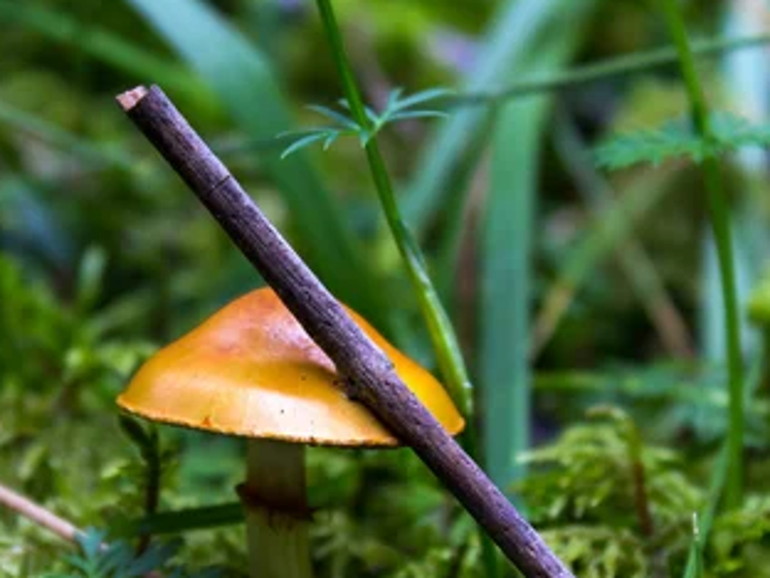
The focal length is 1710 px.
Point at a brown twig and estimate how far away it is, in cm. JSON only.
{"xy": [371, 369], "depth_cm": 18.5}
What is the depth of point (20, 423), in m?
0.265
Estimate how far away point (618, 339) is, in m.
0.327
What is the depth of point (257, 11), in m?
0.364
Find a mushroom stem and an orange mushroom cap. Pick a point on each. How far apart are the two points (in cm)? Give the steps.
Mushroom stem: at (280, 522), depth ≈ 20.8 cm
Orange mushroom cap: at (270, 381), depth ≈ 18.6 cm
Gap in the image plane ≈ 1.8 cm
Depth gap = 20.8 − 18.6 = 2.2 cm
Distance = √(gap in the image plane² + depth gap²) = √(1.8² + 2.2²) = 2.8 cm
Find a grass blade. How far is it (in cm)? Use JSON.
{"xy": [509, 309], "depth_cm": 27.1}
